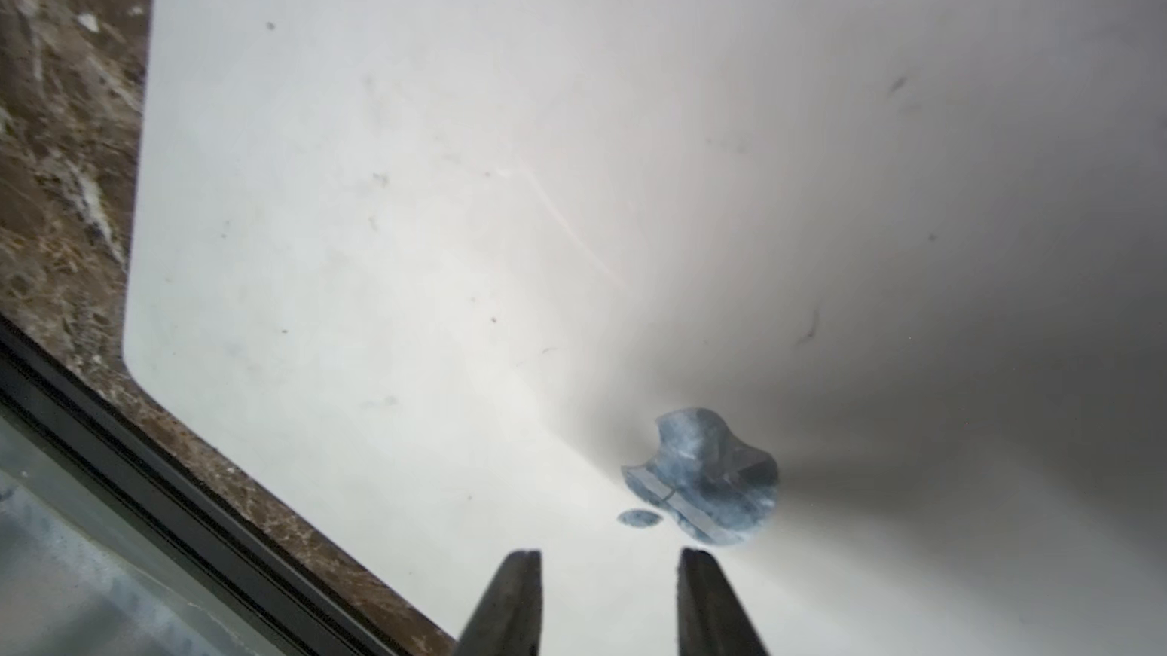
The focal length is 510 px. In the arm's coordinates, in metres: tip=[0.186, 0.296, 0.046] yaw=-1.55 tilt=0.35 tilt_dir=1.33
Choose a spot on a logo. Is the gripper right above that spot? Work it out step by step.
Logo: pixel (708, 472)
Going straight down, the gripper lands at: (639, 478)
Error right in the picture ≈ 0.015 m
Error up in the picture ≈ 0.008 m
Picture right, in the arm's axes = (cos(yaw), sin(yaw)) = (cos(-1.55), sin(-1.55)) = (0.021, -1.000)
Picture up, in the arm's axes = (-sin(yaw), cos(yaw)) = (1.000, 0.021)
Move = error right · picture right + error up · picture up = 0.015 · (0.021, -1.000) + 0.008 · (1.000, 0.021) = (0.008, -0.015) m
New position = tip + move = (0.186, 0.296) + (0.008, -0.015) = (0.194, 0.281) m
Distance to move = √(0.008² + (-0.015)²) = 0.017 m
Lined up (within 0.02 m)? 0.017 < 0.02, so yes
